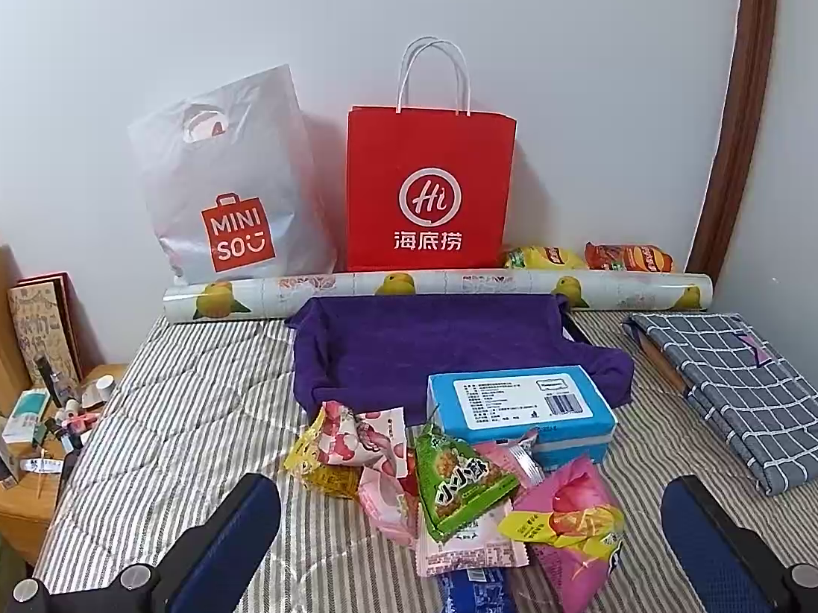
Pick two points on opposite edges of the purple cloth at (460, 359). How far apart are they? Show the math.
Real size: about 36.9 cm
Edges: (293, 362), (629, 356)
Size in pixels = sqrt((629 - 293)^2 + (362 - 356)^2) = 336 px
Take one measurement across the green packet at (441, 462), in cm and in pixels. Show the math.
Real size: about 7.4 cm
Edges: (420, 432), (480, 517)
Size in pixels = sqrt((480 - 420)^2 + (517 - 432)^2) = 104 px
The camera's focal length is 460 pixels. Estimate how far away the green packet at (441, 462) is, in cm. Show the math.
Depth = focal length * real size / size in pixels = 460 * 7.4 / 104 = 32.7 cm
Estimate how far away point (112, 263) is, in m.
0.622
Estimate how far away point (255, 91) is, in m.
0.429
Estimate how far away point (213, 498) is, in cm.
33.1
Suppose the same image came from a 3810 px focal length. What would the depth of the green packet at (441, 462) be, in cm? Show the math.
Depth = focal length * real size / size in pixels = 3810 * 7.4 / 104 = 271.1 cm
